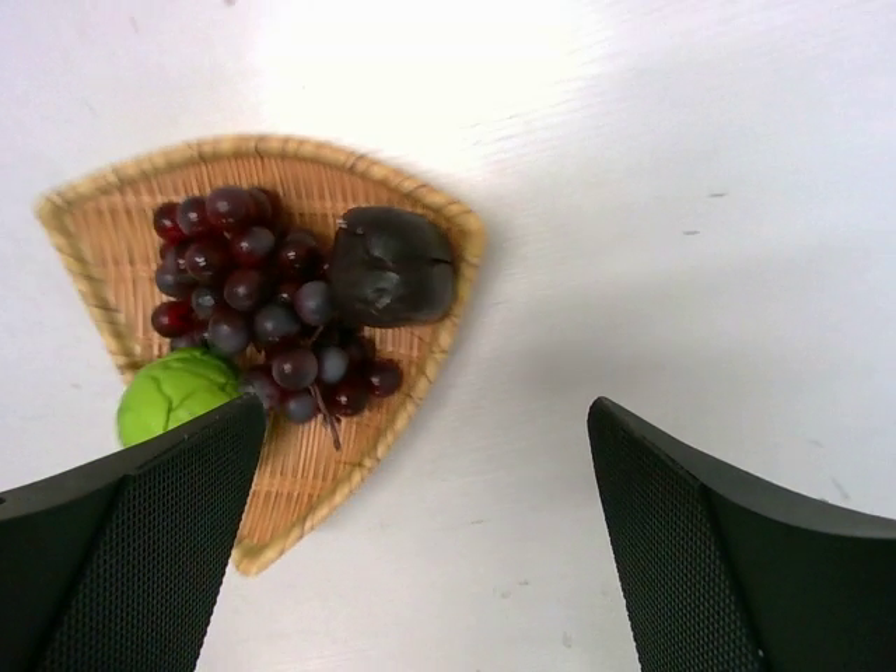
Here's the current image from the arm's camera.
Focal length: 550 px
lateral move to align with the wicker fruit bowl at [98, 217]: left by 188 millimeters
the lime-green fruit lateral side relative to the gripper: left
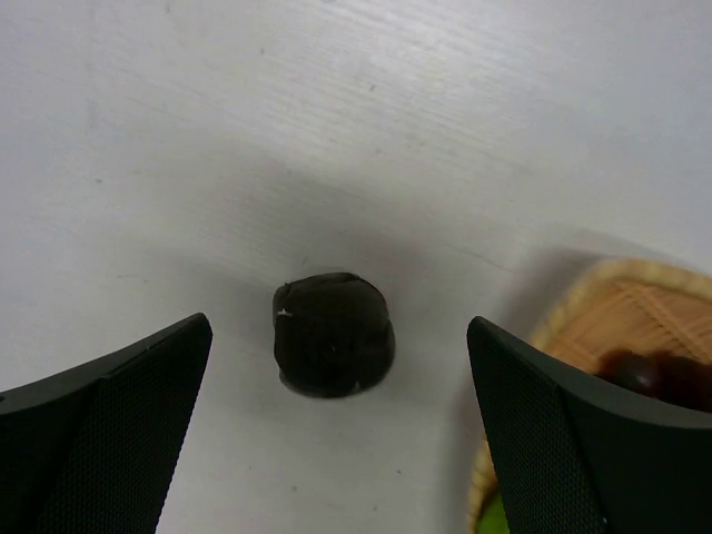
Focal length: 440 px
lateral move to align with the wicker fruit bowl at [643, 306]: right by 125 millimeters
